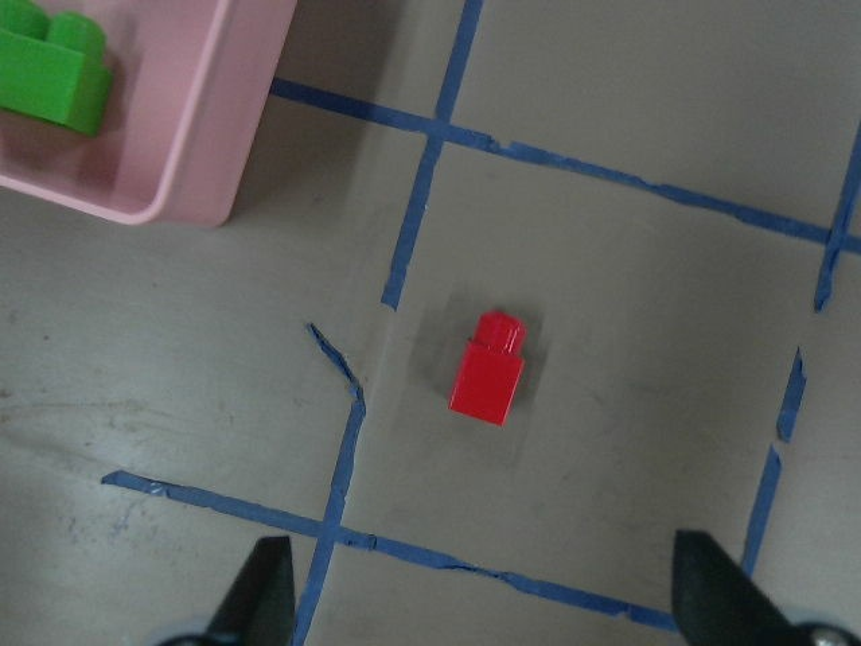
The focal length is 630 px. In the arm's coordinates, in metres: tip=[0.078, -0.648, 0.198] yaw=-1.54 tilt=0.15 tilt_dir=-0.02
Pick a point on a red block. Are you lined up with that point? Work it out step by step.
Red block: pixel (487, 370)
Spot straight below the gripper: (453, 436)
Error right in the picture ≈ 0.018 m
Error up in the picture ≈ 0.038 m
Picture right, in the arm's axes = (cos(yaw), sin(yaw)) = (cos(-1.54), sin(-1.54)) = (0.031, -1.000)
Picture up, in the arm's axes = (-sin(yaw), cos(yaw)) = (1.000, 0.031)
Move = error right × picture right + error up × picture up = 0.018 × (0.031, -1.000) + 0.038 × (1.000, 0.031) = (0.039, -0.017) m
Target = tip + move = (0.078, -0.648) + (0.039, -0.017) = (0.117, -0.665) m
Distance to move = √(0.039² + (-0.017)²) = 0.043 m
Lined up (within 0.02 m)? 0.043 ≥ 0.02, so no
